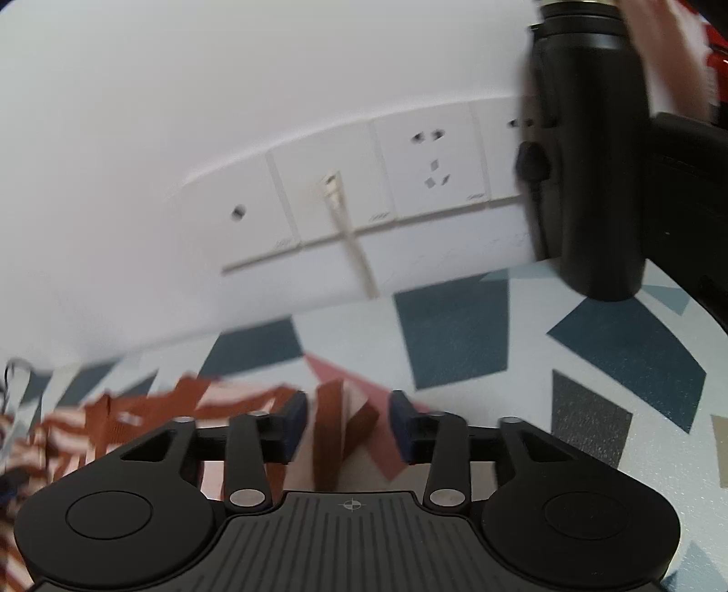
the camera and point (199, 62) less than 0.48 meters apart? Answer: yes
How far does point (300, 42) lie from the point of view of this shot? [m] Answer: Estimated at 0.203 meters.
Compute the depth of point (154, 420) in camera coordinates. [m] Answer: 0.234 meters from the camera.
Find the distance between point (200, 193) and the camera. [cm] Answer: 27.1 centimeters from the camera.
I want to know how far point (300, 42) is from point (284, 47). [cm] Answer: 1.4 centimeters or so.
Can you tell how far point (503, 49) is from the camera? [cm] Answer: About 19.6 centimeters from the camera.
